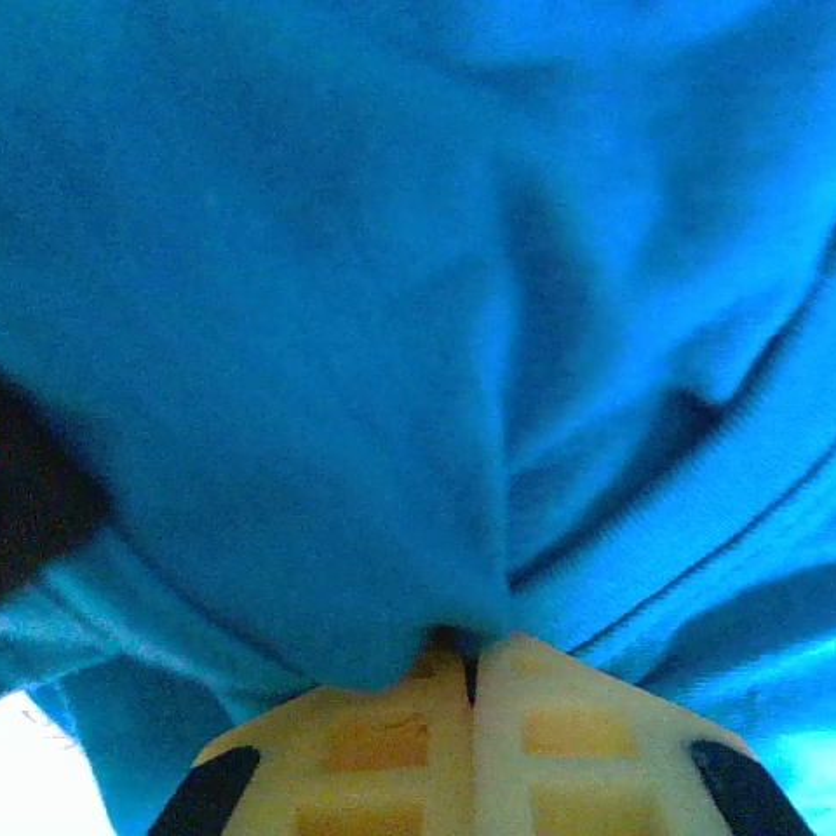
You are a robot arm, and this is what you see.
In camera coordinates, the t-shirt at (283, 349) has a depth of 7.4 cm.
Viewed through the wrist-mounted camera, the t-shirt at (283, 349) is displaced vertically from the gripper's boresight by 4.6 cm up.
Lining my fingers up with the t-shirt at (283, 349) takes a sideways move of 2.1 cm to the left.
